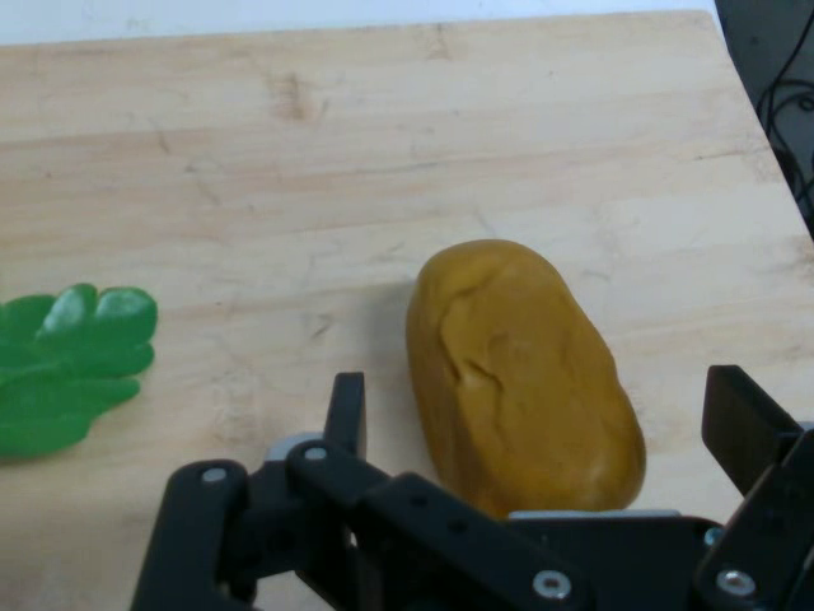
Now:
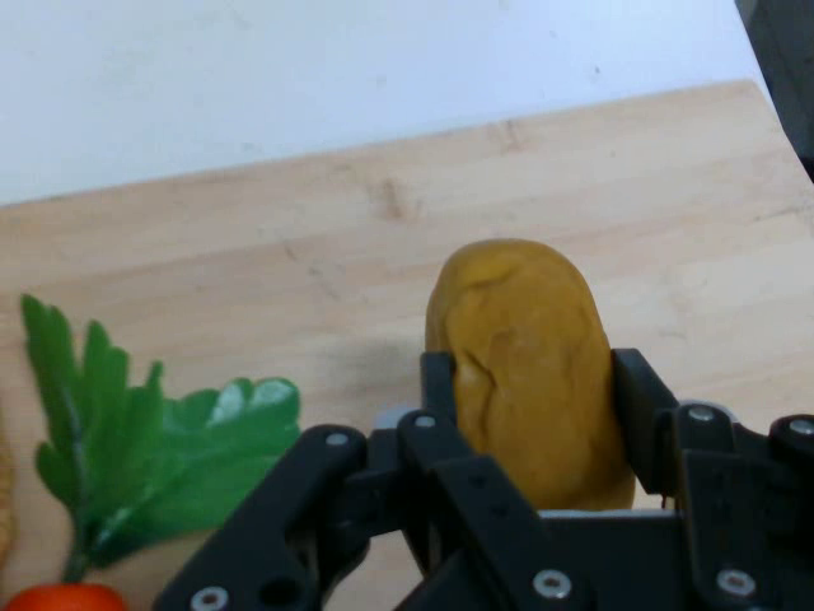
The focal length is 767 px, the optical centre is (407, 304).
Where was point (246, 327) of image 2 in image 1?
[101, 226]
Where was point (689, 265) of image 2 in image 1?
[623, 201]
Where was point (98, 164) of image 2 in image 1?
out of view
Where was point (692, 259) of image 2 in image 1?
[626, 194]
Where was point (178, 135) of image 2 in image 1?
[47, 0]
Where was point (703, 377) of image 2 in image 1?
[627, 323]
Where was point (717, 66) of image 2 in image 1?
out of view
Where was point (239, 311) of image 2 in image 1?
[95, 206]
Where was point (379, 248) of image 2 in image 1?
[274, 150]
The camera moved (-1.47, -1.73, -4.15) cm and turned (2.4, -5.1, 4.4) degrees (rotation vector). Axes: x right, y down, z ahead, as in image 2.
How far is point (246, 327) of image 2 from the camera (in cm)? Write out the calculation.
In image 1: (101, 226)
Lens distortion: small
Corrected for the turn = (101, 226) rotated by (-2.4, 5.1, -4.4) degrees = (175, 281)
Parallax in x = 175 - 246 = -71 px
Pixels from centre = 175 - 407 = -232 px
Depth = (focal length * move right - pixels from centre * move ahead) / parallax = (767 * (-1.47) - (-232) * (-4.15)) / (-71) = (-1127.49 - 962.8) / (-71) = -2090.29 / (-71) = 29.4 cm
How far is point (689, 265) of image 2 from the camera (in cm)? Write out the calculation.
In image 1: (623, 201)
Lens distortion: small
Corrected for the turn = (623, 201) rotated by (-2.4, 5.1, -4.4) degrees = (690, 212)
Parallax in y = 212 - 265 = -53 px
Pixels from centre = 212 - 304 = -92 px
Depth = (focal length * move down - pixels from centre * move ahead) / parallax = (767 * (-1.73) - (-92) * (-4.15)) / (-53) = (-1326.91 - 381.8) / (-53) = -1708.71 / (-53) = 32.2 cm
